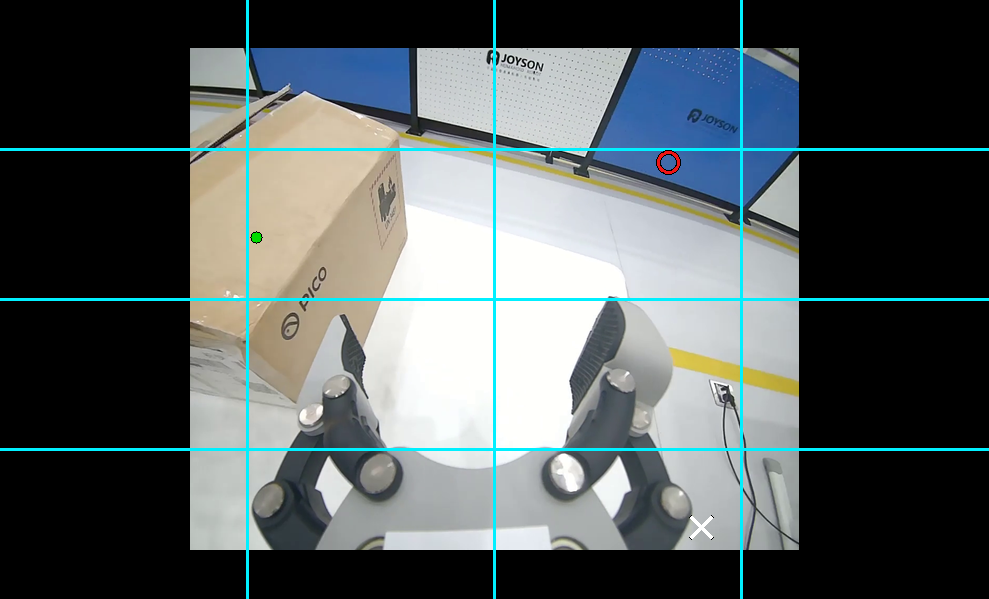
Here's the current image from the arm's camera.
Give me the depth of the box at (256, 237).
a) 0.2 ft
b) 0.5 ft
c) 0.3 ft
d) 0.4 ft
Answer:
b
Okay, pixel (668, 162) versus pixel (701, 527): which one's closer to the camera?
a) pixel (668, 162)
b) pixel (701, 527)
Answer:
b
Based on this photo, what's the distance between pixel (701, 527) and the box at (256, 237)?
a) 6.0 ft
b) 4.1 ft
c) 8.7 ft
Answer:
b
